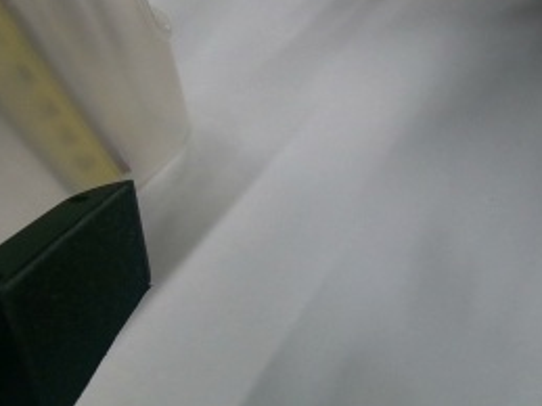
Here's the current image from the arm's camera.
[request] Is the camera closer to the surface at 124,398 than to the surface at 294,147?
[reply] Yes.
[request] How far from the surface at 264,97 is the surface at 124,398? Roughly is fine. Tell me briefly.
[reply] About 14 cm.
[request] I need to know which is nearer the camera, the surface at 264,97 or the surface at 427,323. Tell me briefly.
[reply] The surface at 427,323, I think.
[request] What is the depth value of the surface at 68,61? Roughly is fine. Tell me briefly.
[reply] 14 cm.
